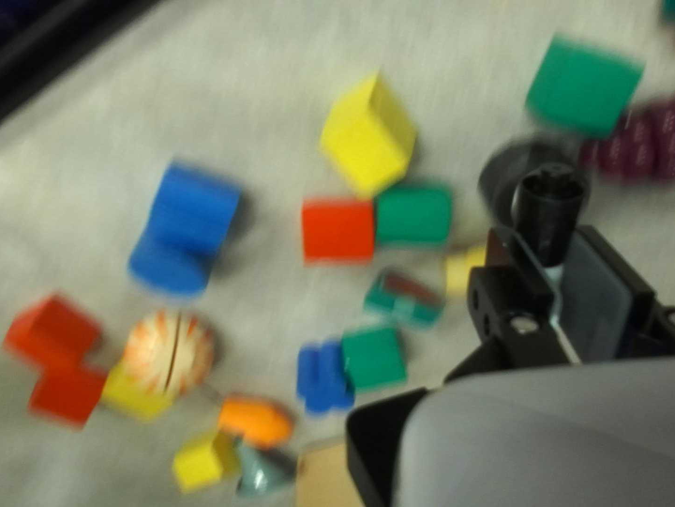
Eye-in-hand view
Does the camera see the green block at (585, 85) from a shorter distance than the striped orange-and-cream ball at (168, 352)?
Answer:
yes
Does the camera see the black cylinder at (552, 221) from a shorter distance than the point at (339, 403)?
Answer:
yes
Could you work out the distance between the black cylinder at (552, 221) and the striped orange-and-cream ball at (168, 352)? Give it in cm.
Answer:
They're about 24.8 cm apart.
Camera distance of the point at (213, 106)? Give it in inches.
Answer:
That's 10.3 in.
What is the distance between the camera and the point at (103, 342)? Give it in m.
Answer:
Approximately 0.370 m.
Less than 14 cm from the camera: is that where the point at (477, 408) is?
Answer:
yes
